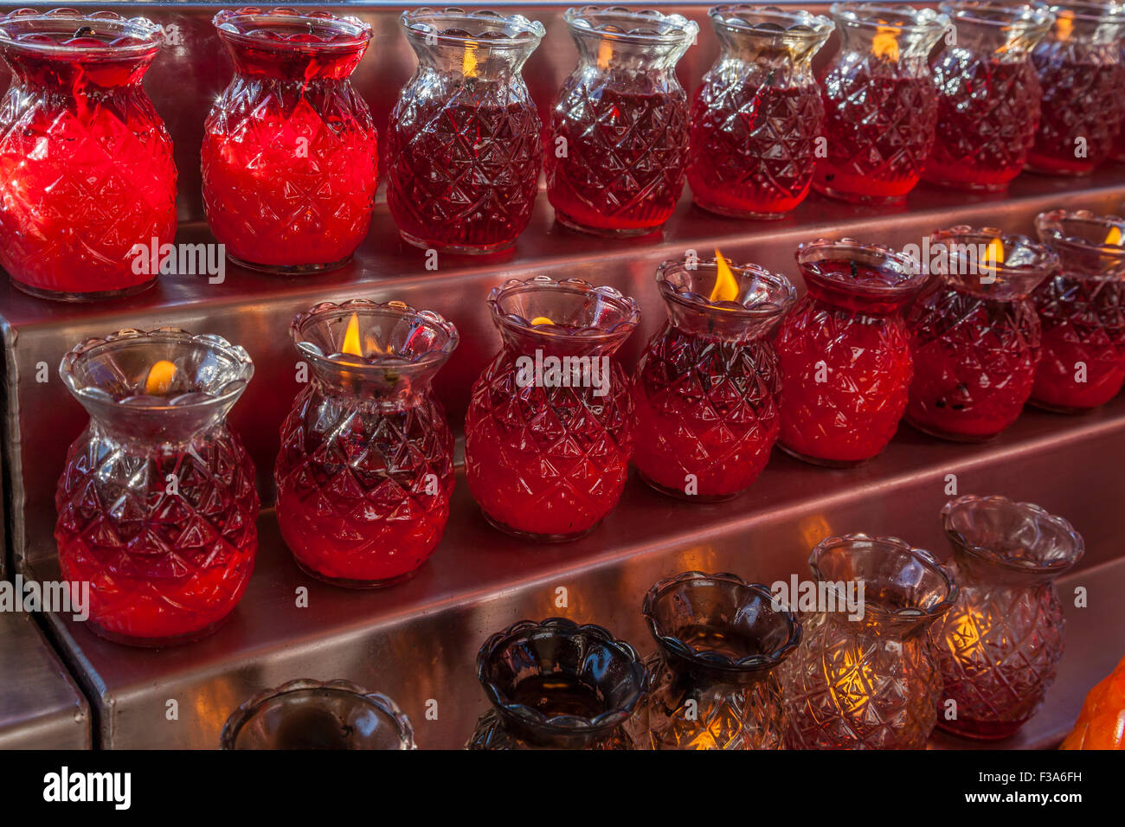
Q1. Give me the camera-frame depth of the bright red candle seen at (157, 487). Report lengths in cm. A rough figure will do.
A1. 62

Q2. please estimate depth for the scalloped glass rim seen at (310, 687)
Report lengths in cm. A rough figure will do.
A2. 59

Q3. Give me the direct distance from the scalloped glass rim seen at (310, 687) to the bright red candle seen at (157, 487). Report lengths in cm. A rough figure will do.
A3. 9

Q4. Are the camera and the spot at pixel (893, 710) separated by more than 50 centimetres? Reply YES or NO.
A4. YES

